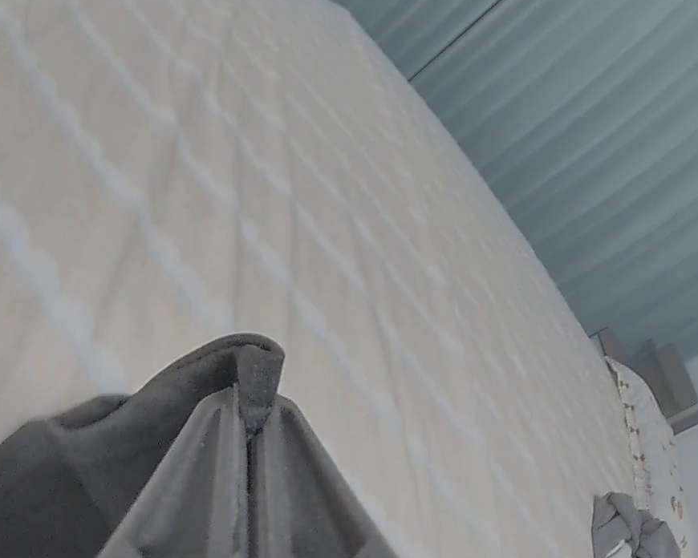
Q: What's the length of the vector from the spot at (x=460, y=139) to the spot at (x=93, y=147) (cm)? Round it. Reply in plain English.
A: 145 cm or so.
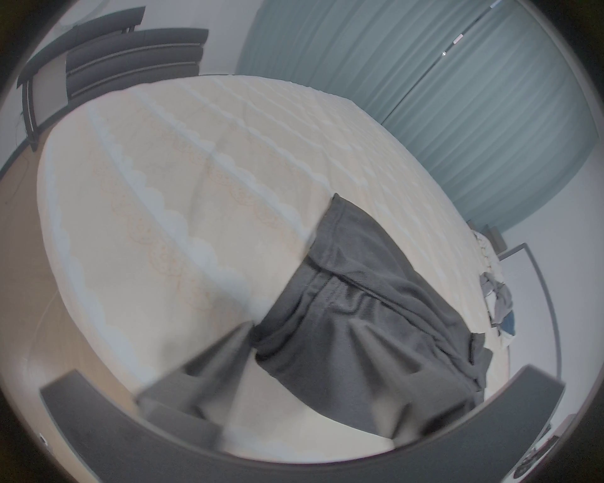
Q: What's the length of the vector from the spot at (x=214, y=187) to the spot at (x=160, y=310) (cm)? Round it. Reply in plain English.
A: 10 cm or so.
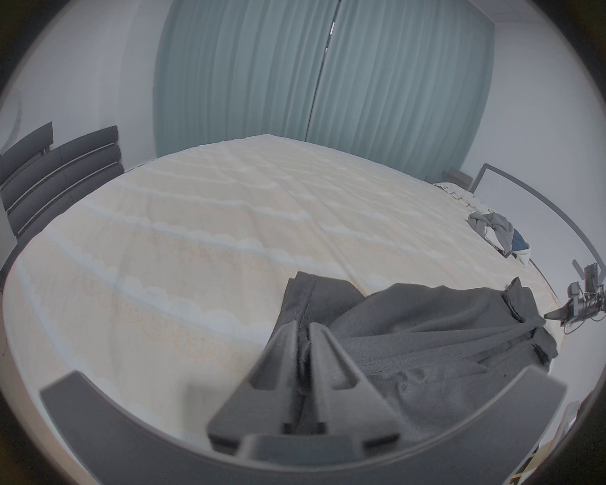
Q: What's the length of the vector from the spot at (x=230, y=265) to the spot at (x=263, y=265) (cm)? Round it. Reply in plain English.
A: 3 cm or so.
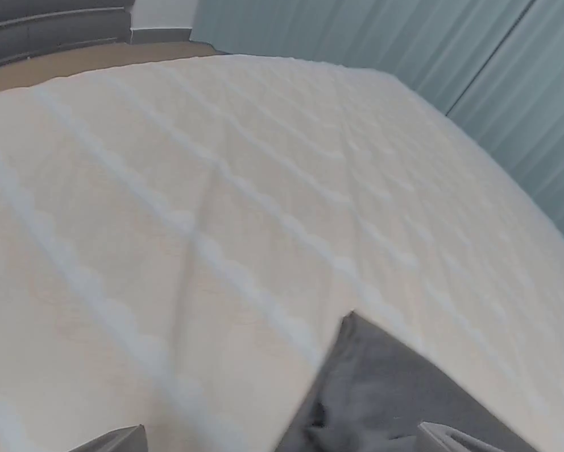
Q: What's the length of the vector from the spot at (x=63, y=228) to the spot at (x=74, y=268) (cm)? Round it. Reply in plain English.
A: 3 cm or so.
